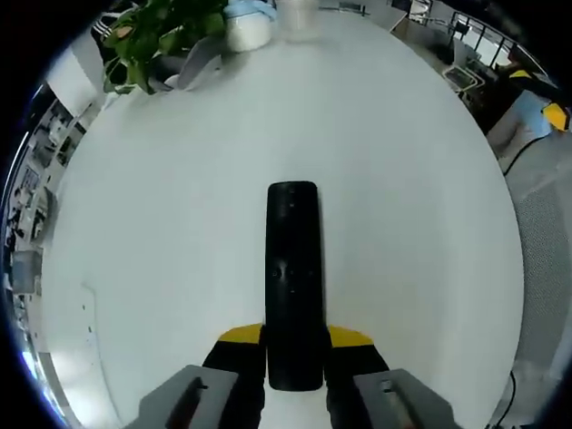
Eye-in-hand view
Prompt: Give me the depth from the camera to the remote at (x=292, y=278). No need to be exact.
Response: 0.11 meters

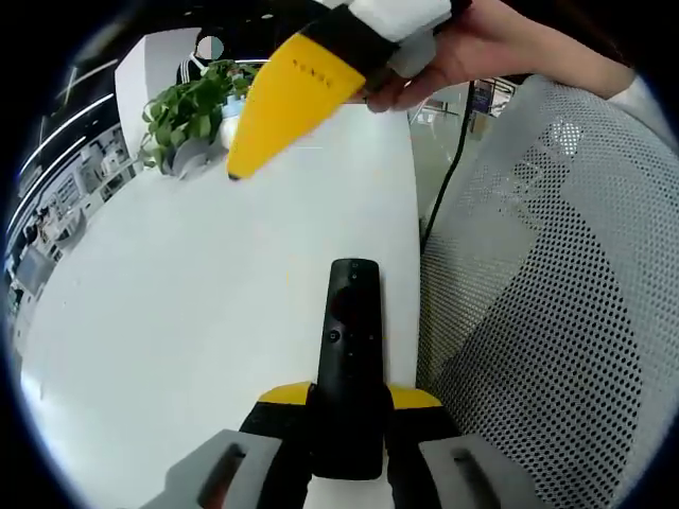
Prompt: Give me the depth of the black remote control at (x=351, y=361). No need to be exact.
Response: 0.11 meters

